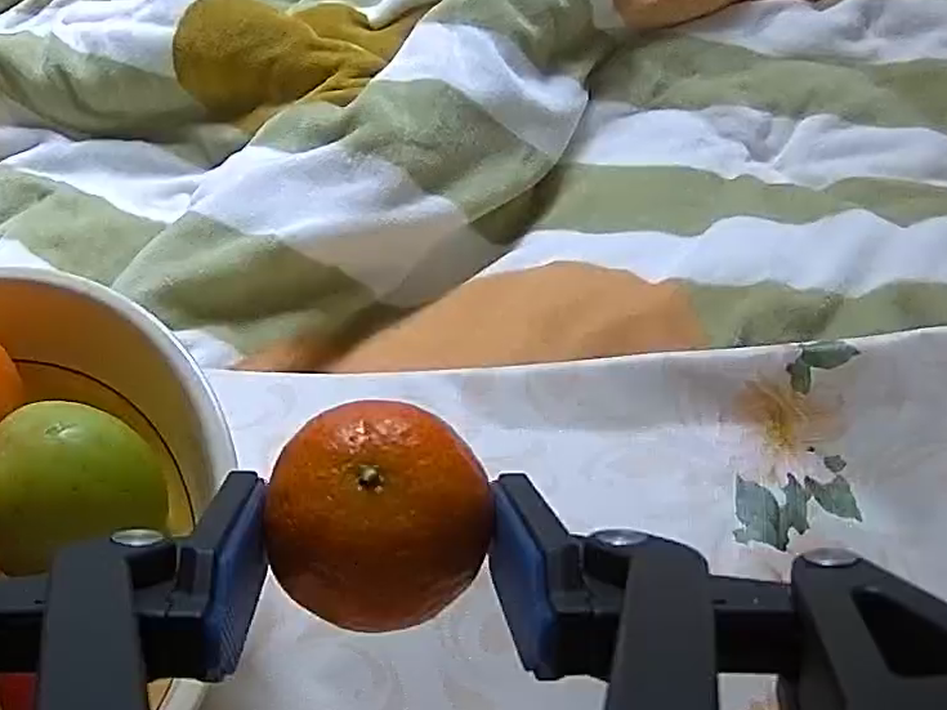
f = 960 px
Input: Would you say the small mandarin is narrower than 8 centimetres? (yes/no)
Output: yes
Input: Pretend the robot grabs the bowl at pixel (128,327) and brings it to the small mandarin. Does the gripper carry it left or right in the frame?
Output: right
Input: Considering only the image's vertical axis, to reach the bowl at pixel (128,327), which way does the small mandarin need to move?
Output: up
Input: To get to the floral cloth at pixel (682,431) in this view, which way must the small mandarin slide, left or right?
Output: right
Input: In this wrist-camera image, is the small mandarin closer to the camera than the bowl at pixel (128,327) or farther from it?
Output: closer
Input: The small mandarin is fixed in place. Closer to the camera or farther from it: which way does the floral cloth at pixel (682,431) have to go to reach it?
Output: closer
